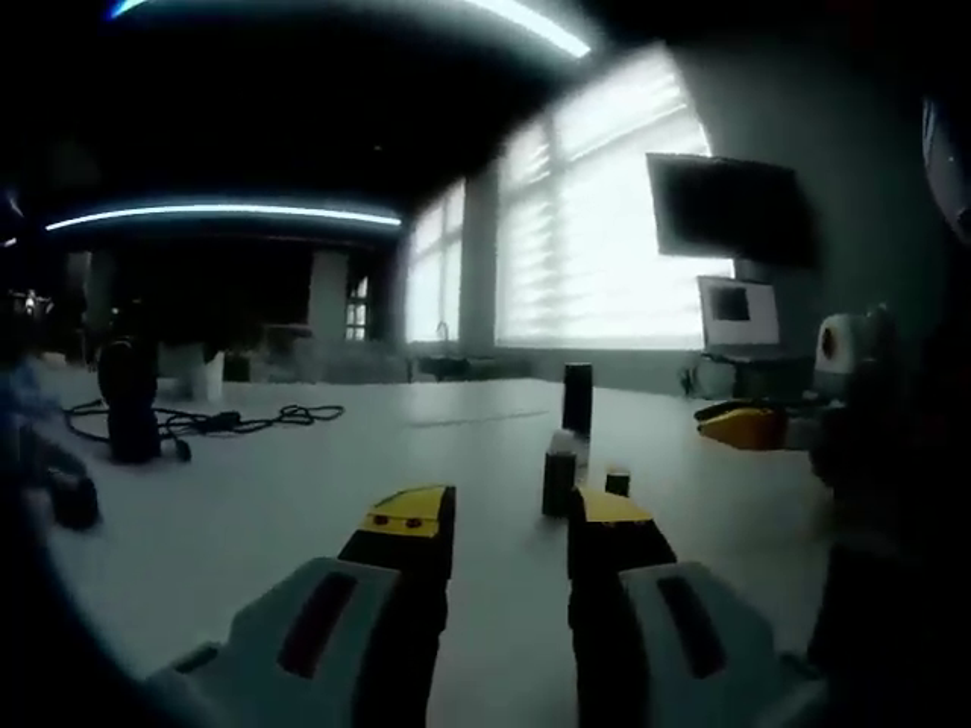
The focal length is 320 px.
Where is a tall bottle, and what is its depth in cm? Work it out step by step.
Pixel: (577, 399)
Edges: (576, 432), (579, 362)
Size in the image = √((579 − 576)² + (432 − 362)²) = 70 px
Physical size ≈ 8.0 cm
Depth = focal length × physical size ÷ size in the image = 320 × 8.0 ÷ 70 = 36.6 cm
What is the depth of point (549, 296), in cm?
203.7
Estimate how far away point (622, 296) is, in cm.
156.2
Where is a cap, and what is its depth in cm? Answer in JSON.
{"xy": [619, 483], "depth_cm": 26.7}
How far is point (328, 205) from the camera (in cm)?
321.1
